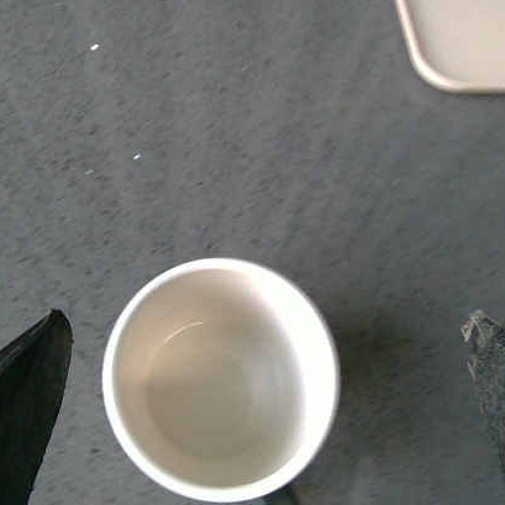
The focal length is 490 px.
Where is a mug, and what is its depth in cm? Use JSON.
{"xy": [220, 372], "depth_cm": 27.4}
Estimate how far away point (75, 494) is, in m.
0.250
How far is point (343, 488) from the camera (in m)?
0.258
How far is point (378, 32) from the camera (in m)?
0.398
